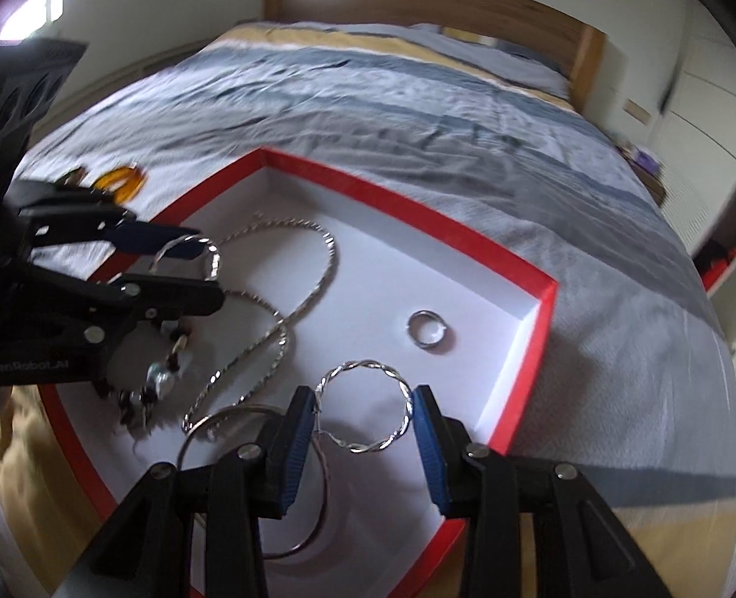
As for the spot at [242, 116] and the spot at [423, 178], the farther away is the spot at [242, 116].
In camera coordinates, the spot at [298, 469] has a depth of 3in.
From where the picture was taken, the spot at [471, 69] is about 34in away.
The camera sees the spot at [255, 342] at a depth of 6in.
A string stretched from the spot at [471, 69] to the spot at [423, 178] would measure 41in.
The direct distance between the spot at [298, 469] and the spot at [462, 350] works out to 4in.
The distance between the camera and the spot at [434, 343] comes out to 6in.
